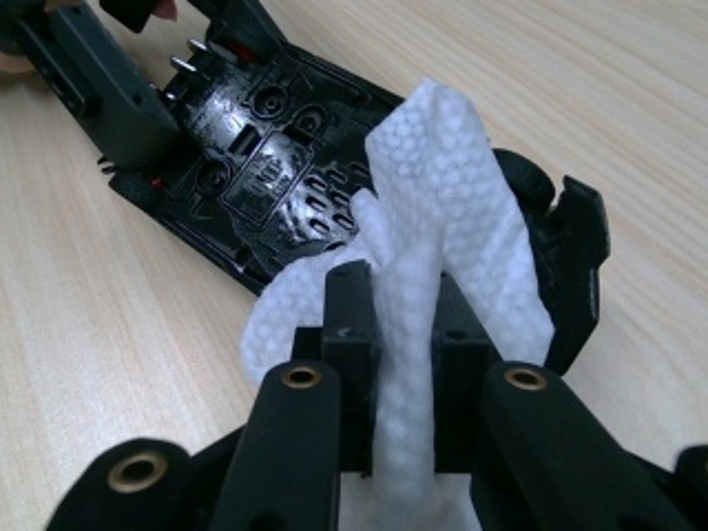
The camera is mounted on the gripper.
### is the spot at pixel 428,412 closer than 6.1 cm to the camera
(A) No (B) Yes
A

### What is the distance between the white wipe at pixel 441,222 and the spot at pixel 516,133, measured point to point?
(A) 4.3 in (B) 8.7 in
A

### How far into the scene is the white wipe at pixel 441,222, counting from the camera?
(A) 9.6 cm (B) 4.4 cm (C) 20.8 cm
A

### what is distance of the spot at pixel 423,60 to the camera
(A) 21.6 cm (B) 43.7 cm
A

